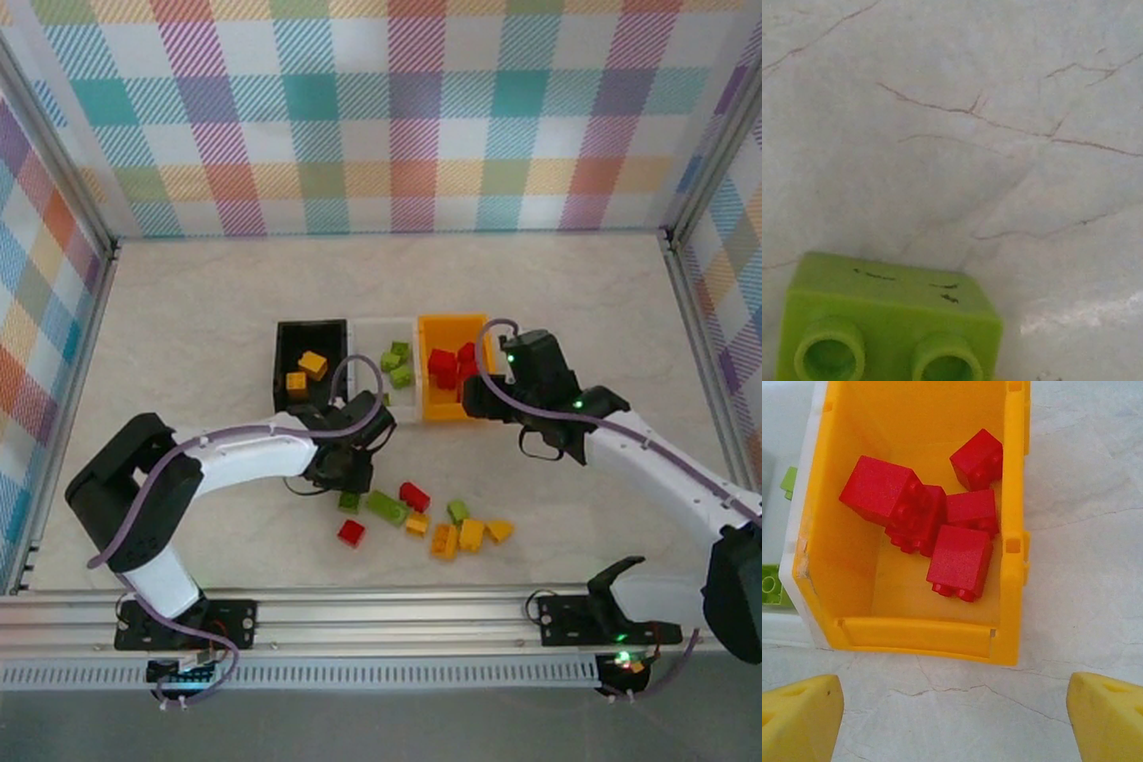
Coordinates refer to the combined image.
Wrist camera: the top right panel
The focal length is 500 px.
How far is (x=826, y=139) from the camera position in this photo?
83mm

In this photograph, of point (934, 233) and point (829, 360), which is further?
point (934, 233)

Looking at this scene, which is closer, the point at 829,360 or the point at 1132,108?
the point at 829,360

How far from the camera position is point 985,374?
0.235 ft

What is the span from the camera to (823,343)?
67 millimetres

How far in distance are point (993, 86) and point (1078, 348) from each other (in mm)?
51

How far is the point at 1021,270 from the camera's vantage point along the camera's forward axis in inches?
3.67

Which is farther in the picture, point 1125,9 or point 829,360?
point 1125,9

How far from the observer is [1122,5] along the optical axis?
89 millimetres

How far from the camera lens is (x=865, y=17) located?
81mm

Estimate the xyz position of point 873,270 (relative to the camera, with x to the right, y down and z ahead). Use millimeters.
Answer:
(-13, 13, 81)

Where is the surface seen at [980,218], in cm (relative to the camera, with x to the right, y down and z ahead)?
(0.5, 0.5, 9.0)

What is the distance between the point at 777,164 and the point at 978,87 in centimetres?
3.6

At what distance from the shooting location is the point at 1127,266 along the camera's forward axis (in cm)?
9.7

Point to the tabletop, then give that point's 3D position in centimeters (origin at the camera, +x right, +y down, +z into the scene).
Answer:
(975,103), at (0.4, -1.4, 8.7)

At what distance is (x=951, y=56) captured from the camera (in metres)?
0.085

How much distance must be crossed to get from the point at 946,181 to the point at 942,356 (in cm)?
3.1

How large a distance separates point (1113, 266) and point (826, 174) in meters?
0.055
